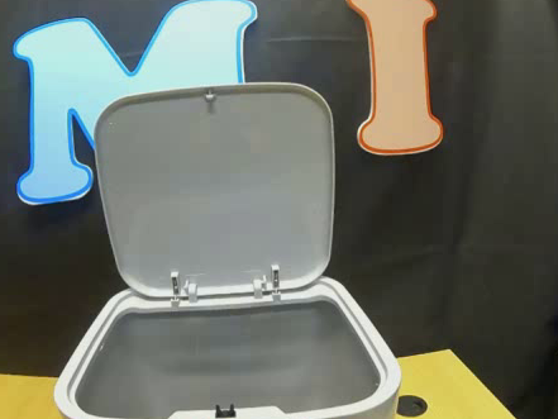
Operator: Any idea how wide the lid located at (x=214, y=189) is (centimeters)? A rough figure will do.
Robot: 19 cm
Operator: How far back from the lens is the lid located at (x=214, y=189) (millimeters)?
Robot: 318 mm
